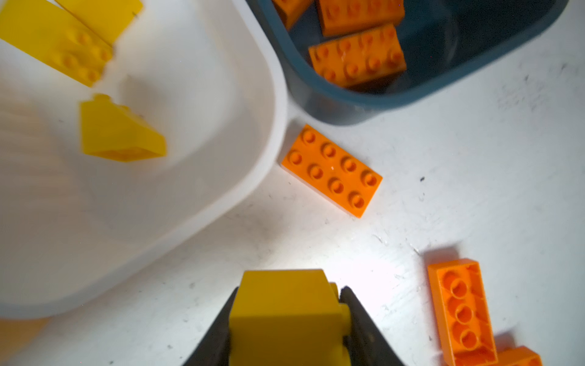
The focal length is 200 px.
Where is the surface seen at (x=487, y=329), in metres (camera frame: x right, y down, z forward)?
(0.137, 0.098, 0.143)

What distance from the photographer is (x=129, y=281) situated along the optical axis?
5.69 inches

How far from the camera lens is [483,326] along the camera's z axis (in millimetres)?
144

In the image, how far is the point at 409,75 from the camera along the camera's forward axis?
162mm

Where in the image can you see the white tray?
(189, 221)

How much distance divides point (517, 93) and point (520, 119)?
2.1 cm

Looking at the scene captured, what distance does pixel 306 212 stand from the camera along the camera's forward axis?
0.507ft

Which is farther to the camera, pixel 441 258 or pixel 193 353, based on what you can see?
pixel 441 258

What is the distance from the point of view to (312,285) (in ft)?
0.290

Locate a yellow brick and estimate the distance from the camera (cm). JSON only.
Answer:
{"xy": [282, 316], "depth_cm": 7.0}

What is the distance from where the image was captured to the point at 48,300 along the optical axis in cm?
8.4

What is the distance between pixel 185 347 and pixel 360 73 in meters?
0.216

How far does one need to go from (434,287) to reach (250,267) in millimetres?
133

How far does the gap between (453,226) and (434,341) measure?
8.1cm

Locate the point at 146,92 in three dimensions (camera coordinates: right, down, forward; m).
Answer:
(-0.107, -0.060, 0.152)

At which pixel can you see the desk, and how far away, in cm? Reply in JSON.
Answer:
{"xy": [474, 159], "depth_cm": 16.4}

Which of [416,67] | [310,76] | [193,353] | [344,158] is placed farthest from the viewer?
[416,67]

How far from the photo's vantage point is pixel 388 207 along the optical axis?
6.21 inches

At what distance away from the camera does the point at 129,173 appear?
0.147 m

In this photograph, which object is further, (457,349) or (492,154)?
(492,154)
